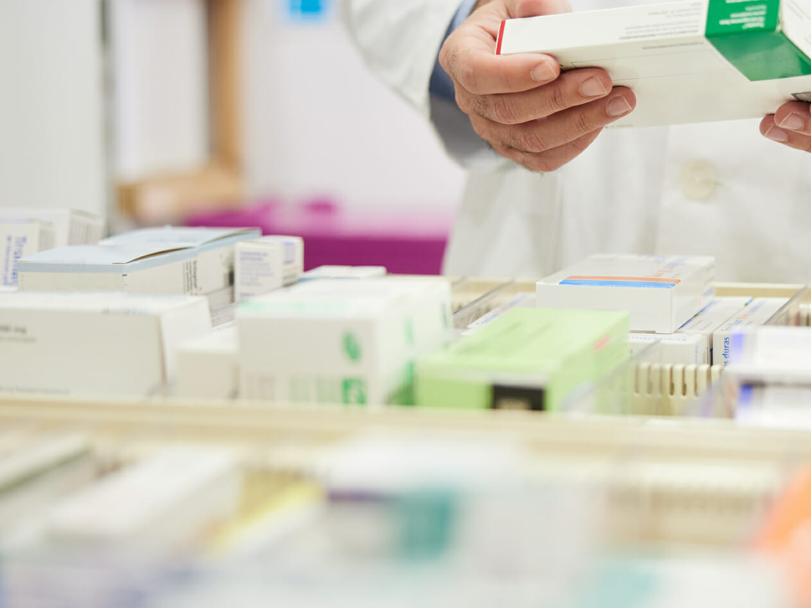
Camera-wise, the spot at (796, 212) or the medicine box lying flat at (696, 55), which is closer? medicine box lying flat at (696, 55)
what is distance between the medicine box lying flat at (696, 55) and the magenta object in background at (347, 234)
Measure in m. 1.206
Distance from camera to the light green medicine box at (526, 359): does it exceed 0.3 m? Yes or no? yes
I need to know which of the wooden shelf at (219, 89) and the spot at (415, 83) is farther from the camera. wooden shelf at (219, 89)
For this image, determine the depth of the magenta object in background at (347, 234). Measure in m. 1.869
